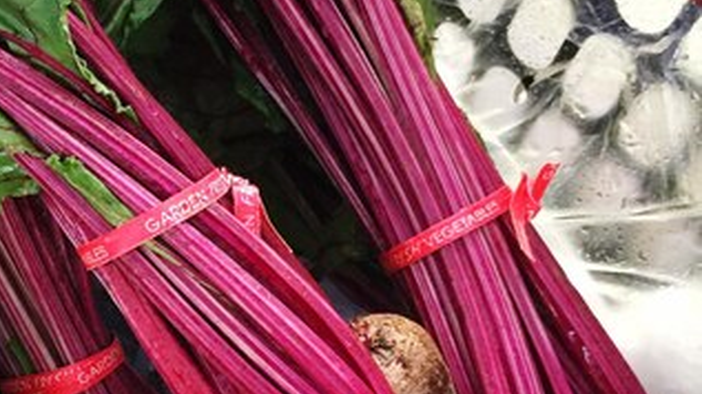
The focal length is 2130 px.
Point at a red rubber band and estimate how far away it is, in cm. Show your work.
Location: (176, 218)
Edge pixels: (78, 253), (255, 187)
Apparent size = sqrt((255 - 78)^2 + (253 - 187)^2) = 189 px
True size: about 6.5 cm
Distance from the camera = focal length * true size / apparent size = 2130 * 6.5 / 189 = 73.3 cm
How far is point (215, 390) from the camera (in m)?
0.753
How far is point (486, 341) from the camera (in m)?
0.802
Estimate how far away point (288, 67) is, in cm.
82.9
